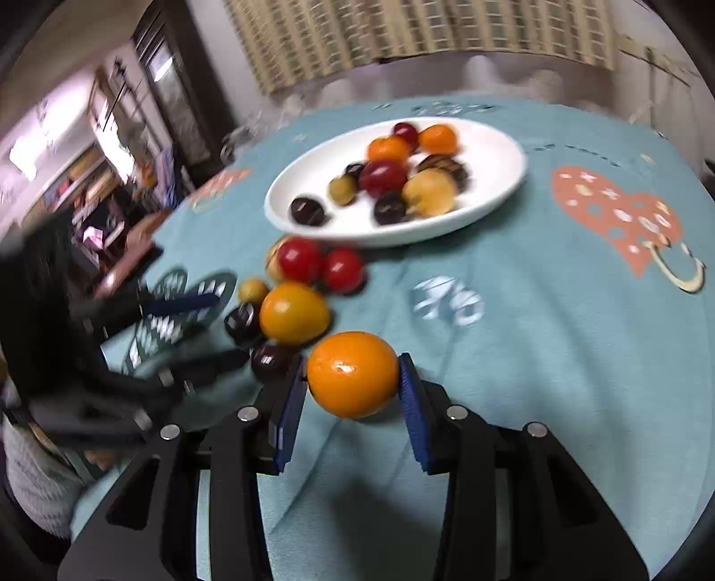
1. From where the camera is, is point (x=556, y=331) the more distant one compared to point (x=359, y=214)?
Nope
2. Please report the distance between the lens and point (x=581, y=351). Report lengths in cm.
Around 10.4 cm
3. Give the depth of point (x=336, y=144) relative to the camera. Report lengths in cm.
Around 32.3 cm
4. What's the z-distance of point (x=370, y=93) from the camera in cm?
Around 90.9 cm
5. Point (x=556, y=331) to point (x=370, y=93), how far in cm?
Around 115.2 cm
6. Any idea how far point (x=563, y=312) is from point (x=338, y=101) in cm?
Around 123.5 cm
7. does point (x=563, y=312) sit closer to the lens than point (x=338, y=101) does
Yep
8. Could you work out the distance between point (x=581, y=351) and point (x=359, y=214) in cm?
Around 19.8 cm
